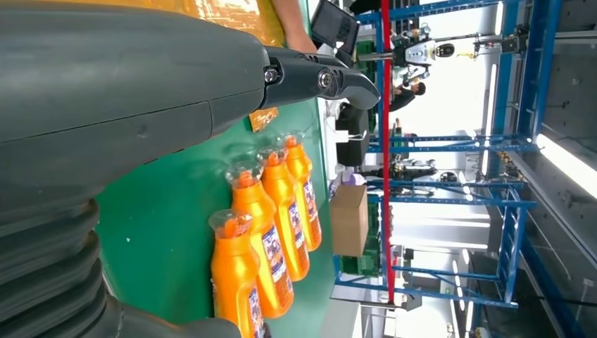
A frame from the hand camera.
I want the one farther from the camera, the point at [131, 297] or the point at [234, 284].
point at [234, 284]

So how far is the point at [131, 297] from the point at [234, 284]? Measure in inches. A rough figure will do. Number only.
5

